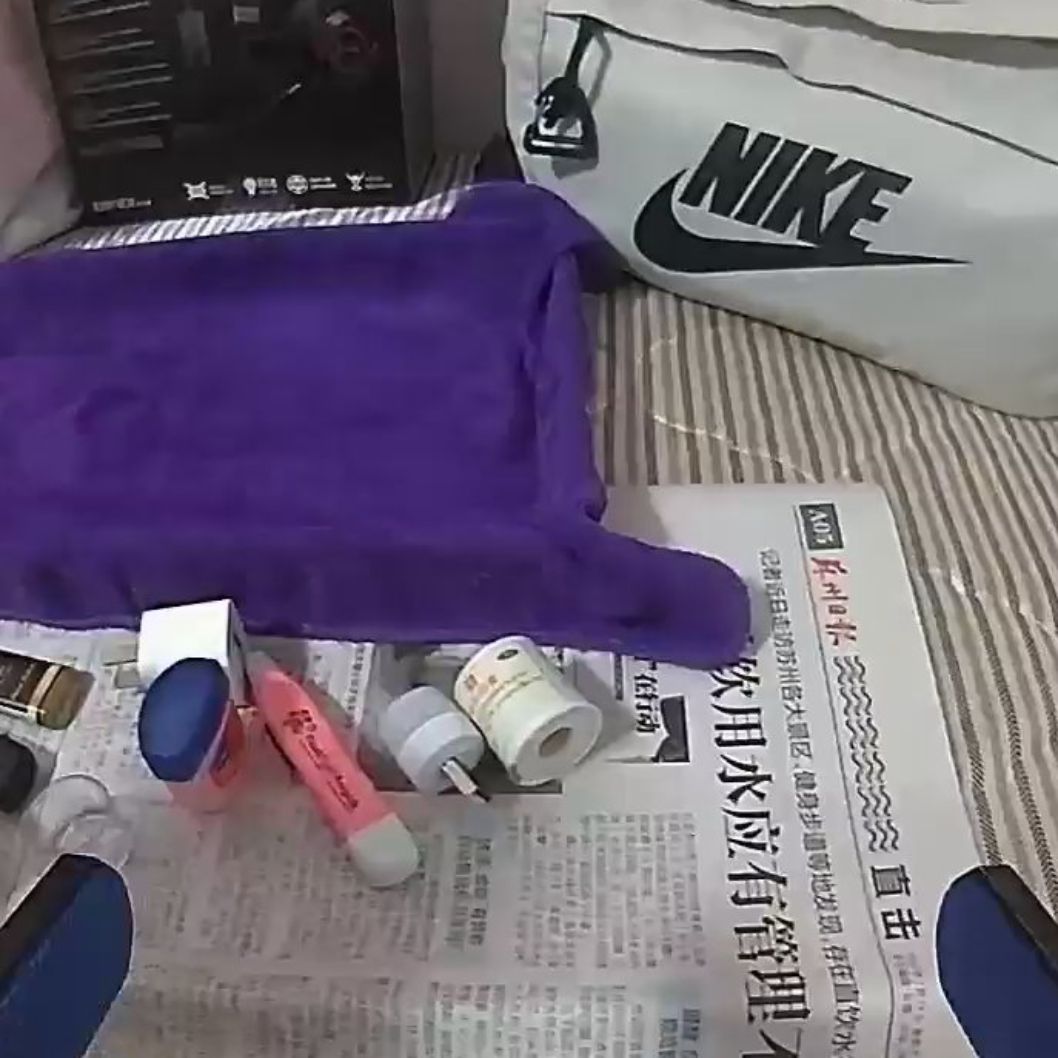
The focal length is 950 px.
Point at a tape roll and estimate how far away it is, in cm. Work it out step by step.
Pixel: (530, 712)
Edges: (473, 659), (577, 766)
Apparent size = √((577 − 473)² + (766 − 659)²) = 149 px
Actual size ≈ 4.1 cm
Distance from the camera = focal length × actual size / apparent size = 950 × 4.1 / 149 = 26.1 cm
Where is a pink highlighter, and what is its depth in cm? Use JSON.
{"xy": [350, 801], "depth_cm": 24.7}
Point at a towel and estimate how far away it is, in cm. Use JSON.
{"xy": [342, 433], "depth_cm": 35.9}
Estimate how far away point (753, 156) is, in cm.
35.3
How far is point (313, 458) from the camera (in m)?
0.351
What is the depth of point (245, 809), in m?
0.257
